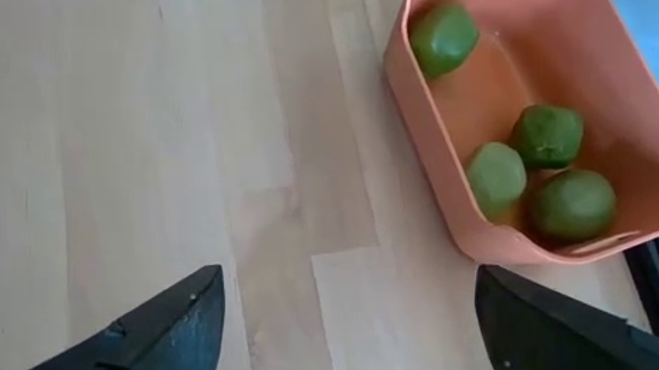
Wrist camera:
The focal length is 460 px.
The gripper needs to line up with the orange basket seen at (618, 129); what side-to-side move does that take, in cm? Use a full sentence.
Measured left/right from the fingertips, the orange basket seen at (618, 129) sits 20.2 cm to the right.
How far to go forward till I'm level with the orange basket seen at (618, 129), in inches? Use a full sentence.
In the gripper's forward direction, the gap from the tips to the orange basket seen at (618, 129) measures 8.4 in.
